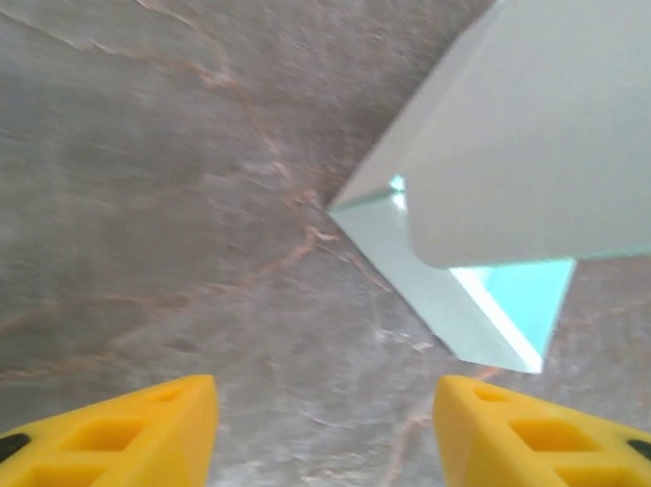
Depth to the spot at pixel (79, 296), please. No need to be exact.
11 cm.

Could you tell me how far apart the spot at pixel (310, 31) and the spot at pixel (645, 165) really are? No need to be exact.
14 cm.

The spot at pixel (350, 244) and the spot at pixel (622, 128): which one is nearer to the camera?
The spot at pixel (622, 128).

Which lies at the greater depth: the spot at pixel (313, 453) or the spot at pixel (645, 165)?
The spot at pixel (313, 453).

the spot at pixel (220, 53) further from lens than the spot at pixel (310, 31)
No.

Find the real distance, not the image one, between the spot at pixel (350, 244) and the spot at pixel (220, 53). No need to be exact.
9 cm.

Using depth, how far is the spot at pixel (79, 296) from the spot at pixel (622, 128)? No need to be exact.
14 cm.

